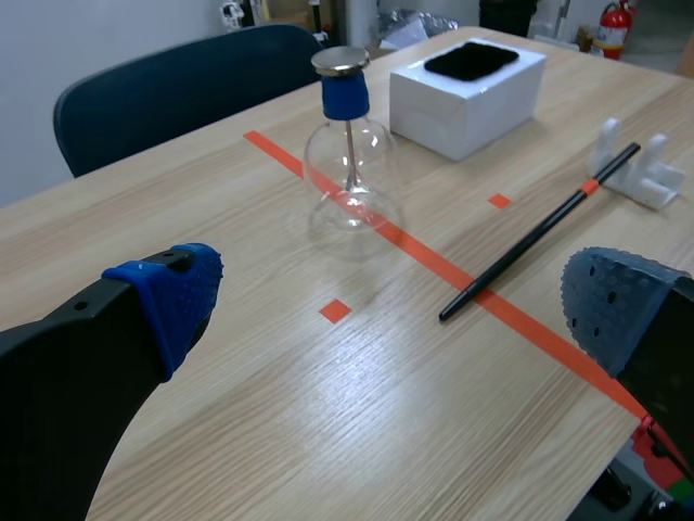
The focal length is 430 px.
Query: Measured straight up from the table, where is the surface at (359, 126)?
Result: around 10.0 centimetres
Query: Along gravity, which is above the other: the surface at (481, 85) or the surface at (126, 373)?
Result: the surface at (126, 373)
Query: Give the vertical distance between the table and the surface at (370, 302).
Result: around 0.0 centimetres
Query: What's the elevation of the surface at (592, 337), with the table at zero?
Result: around 18.8 centimetres
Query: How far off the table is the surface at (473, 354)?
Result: around 0.0 centimetres
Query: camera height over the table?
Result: around 27.3 centimetres
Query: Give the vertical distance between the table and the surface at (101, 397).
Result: around 20.6 centimetres
